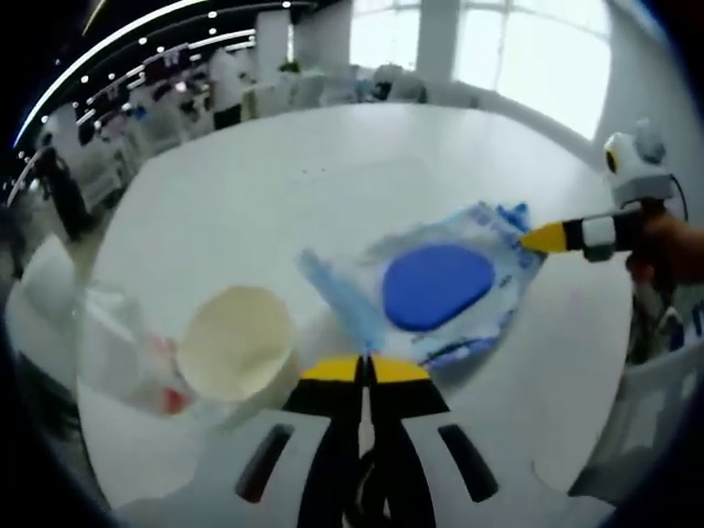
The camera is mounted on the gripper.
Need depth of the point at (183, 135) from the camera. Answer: Depth: 1386 millimetres.
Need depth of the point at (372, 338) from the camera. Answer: Depth: 140 millimetres.
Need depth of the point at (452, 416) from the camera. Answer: Depth: 60 millimetres.
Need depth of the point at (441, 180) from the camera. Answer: Depth: 404 millimetres.
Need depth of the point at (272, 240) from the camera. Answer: Depth: 275 millimetres.
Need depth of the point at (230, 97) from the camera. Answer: Depth: 1687 millimetres.
